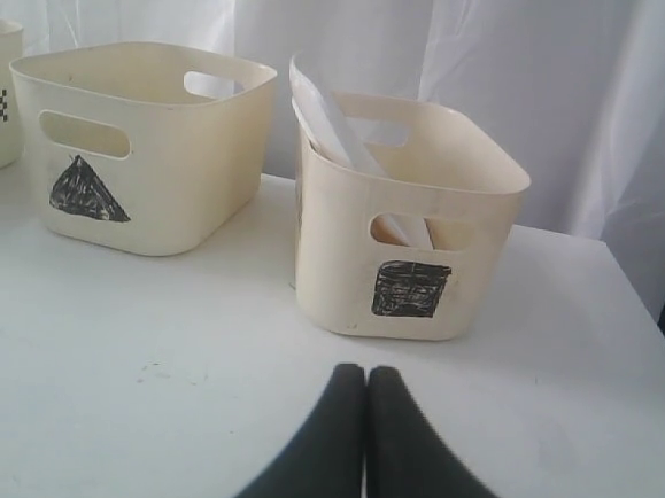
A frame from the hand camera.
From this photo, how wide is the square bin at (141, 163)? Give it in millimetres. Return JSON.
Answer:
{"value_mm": 247}
